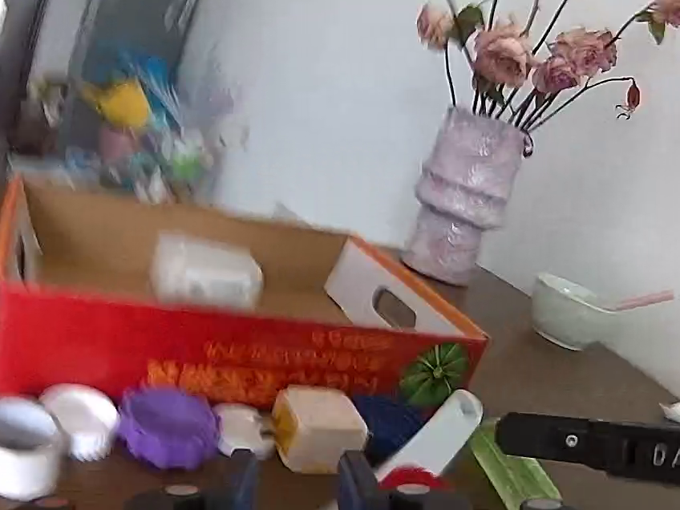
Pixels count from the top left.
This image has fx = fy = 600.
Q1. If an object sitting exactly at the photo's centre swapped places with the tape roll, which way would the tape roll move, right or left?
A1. right

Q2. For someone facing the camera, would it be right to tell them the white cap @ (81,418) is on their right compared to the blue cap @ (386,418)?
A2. yes

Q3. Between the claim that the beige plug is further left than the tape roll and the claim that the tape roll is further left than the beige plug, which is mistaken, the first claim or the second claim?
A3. the first claim

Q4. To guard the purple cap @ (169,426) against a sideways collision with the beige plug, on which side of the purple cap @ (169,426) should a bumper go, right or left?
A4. right

